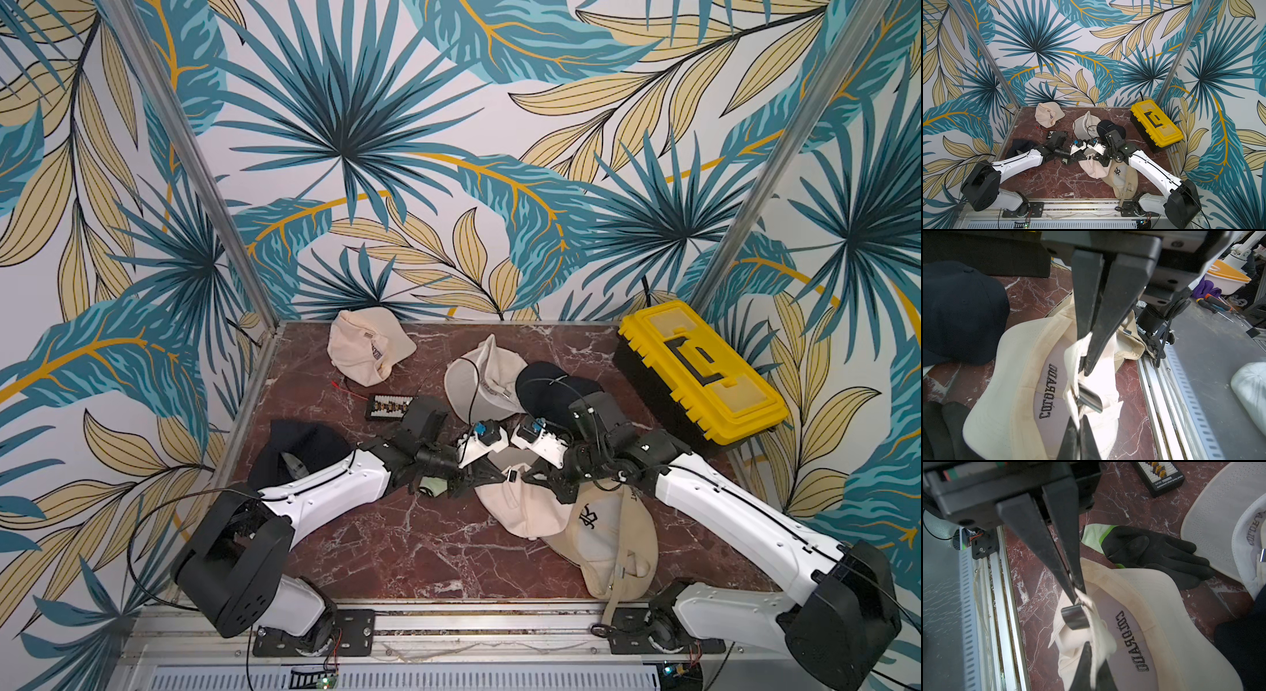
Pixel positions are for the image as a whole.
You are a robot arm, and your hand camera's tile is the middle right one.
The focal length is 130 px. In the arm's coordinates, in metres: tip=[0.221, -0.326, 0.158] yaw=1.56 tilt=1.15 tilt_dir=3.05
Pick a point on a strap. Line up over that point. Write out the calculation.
Strap: pixel (1073, 358)
Spot straight below the gripper: (1078, 419)
Gap right in the picture ≈ -0.009 m
Gap up in the picture ≈ 0.027 m
Picture right, in the arm's axes = (cos(yaw), sin(yaw)) = (cos(1.56), sin(1.56)) = (0.011, 1.000)
Picture up, in the arm's axes = (-sin(yaw), cos(yaw)) = (-1.000, 0.011)
Move = gap right × picture right + gap up × picture up = -0.009 × (0.011, 1.000) + 0.027 × (-1.000, 0.011) = (-0.027, -0.009) m
Target = tip + move = (0.221, -0.326) + (-0.027, -0.009) = (0.194, -0.335) m
Distance to move = √((-0.027)² + (-0.009)²) = 0.028 m
Lined up already (within 0.02 m)? 0.028 ≥ 0.02, so no
